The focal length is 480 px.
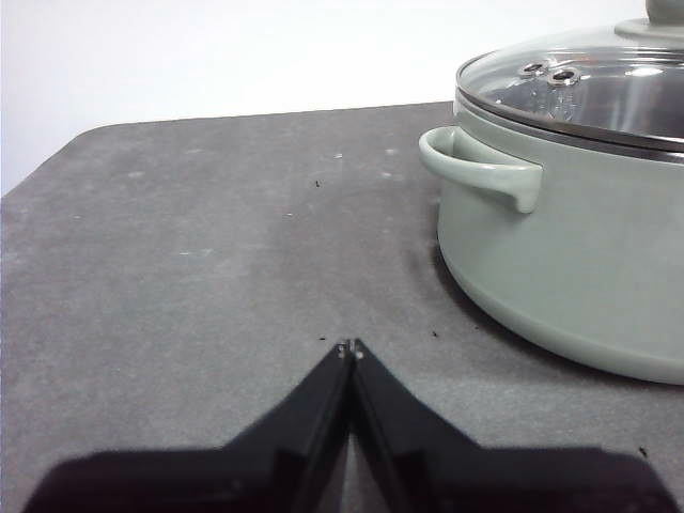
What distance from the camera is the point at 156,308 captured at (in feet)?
1.130

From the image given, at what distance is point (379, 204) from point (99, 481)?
0.427 metres

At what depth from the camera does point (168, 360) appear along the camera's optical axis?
300 mm

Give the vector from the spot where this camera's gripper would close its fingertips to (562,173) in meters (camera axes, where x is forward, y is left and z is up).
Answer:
(0.088, -0.097, 0.065)

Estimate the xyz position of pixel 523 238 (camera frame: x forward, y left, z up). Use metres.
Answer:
(0.249, -0.089, 0.009)

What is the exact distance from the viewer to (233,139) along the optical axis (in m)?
0.651

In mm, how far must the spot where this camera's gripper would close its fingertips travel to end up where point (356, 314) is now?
198

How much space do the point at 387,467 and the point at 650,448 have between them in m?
0.217

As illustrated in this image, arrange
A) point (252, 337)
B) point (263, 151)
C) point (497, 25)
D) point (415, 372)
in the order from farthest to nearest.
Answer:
point (497, 25) → point (263, 151) → point (252, 337) → point (415, 372)

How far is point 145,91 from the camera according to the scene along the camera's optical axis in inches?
27.94

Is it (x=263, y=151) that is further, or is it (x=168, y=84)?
(x=168, y=84)

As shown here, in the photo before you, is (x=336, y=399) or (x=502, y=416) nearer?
(x=336, y=399)

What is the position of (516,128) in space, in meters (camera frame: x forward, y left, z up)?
(0.236, -0.081, 0.062)

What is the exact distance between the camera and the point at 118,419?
0.869 feet

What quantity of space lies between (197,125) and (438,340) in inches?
21.62

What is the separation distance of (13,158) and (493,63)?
70.3cm

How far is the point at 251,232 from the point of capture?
0.433 meters

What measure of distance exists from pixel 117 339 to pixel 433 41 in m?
0.623

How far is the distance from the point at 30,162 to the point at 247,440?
2.643ft

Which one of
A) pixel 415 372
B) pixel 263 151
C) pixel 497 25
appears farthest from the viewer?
pixel 497 25

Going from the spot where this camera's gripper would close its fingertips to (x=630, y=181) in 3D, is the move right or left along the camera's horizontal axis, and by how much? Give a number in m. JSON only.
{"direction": "right", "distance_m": 0.117}

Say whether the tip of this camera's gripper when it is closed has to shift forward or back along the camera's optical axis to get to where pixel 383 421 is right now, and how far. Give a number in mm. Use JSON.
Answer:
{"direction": "back", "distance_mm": 46}

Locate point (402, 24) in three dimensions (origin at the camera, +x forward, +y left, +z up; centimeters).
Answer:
(71.1, -7.6, 34.0)

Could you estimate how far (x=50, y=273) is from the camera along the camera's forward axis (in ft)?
1.278

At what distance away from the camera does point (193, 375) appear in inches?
11.36

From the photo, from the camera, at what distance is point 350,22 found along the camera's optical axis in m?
0.702

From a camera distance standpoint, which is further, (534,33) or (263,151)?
(534,33)
